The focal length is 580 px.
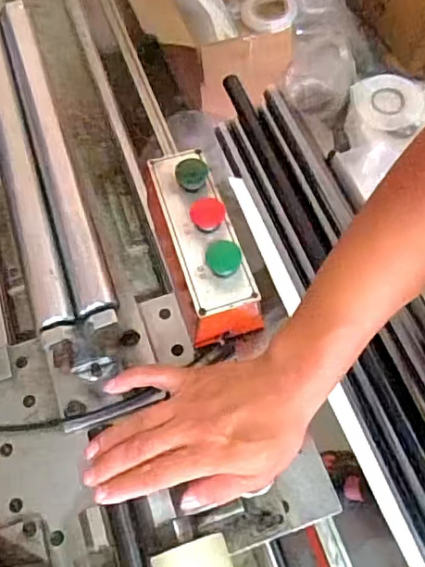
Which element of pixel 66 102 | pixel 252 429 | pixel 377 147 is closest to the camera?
pixel 252 429

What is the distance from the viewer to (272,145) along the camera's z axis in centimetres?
78.0

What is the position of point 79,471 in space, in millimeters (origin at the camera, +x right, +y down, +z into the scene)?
(-146, 202, 646)

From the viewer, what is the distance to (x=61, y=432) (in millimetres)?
661

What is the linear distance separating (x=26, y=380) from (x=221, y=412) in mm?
327

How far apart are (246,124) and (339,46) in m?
1.234

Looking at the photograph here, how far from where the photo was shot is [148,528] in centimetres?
50.0

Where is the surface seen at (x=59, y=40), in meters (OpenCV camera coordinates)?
(-0.308, -0.494, 1.139)

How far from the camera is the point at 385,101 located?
5.495ft

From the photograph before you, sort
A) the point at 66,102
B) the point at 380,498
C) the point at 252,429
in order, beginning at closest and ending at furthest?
the point at 252,429 → the point at 380,498 → the point at 66,102

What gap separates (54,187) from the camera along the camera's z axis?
66.9 cm

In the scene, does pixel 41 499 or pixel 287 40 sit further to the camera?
pixel 287 40

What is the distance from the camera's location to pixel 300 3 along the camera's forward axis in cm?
183.1

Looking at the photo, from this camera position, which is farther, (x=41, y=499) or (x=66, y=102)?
(x=66, y=102)

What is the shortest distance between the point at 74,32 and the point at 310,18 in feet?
3.393

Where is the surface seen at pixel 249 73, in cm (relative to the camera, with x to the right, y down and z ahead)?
(10.8, -61.8, 166.3)

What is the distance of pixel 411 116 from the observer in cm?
165.1

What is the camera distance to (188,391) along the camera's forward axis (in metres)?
0.480

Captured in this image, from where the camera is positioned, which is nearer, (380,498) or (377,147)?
(380,498)

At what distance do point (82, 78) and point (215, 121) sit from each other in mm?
747

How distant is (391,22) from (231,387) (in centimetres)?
177.2

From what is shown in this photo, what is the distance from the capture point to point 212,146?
5.795 feet

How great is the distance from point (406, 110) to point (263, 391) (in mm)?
1436
